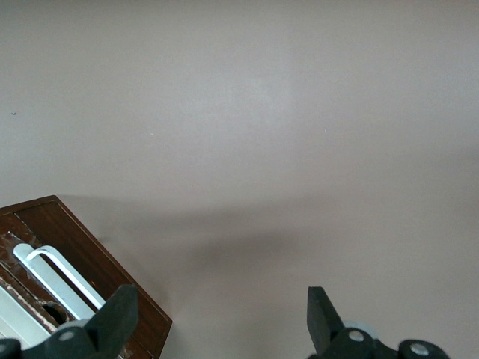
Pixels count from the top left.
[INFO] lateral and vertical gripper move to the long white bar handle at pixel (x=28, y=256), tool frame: 29.4 cm left and 9.3 cm down
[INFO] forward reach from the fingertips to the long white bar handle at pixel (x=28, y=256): 24.2 cm
